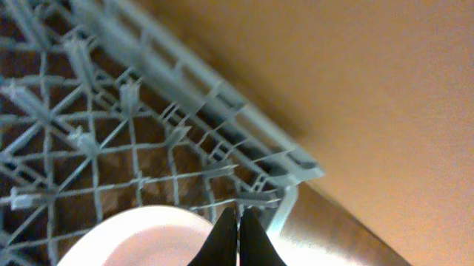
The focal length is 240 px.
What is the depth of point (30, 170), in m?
0.222
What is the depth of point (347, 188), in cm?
32.0
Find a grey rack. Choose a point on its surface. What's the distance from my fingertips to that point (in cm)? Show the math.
Where the fingertips would meet: pixel (234, 220), depth ≈ 9.5 cm
Grey rack: pixel (206, 108), depth ≈ 27.0 cm
Ahead = object depth - fingertip depth = 27.0 - 9.5 = 17.5 cm
Right of the fingertips ≈ -3.2 cm
Down from the fingertips ≈ -6.2 cm
Total distance = sqrt(ahead^2 + right^2 + down^2) = sqrt(17.5^2 + (-3.2)^2 + (-6.2)^2) = 18.8 cm
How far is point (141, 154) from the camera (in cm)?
26.8
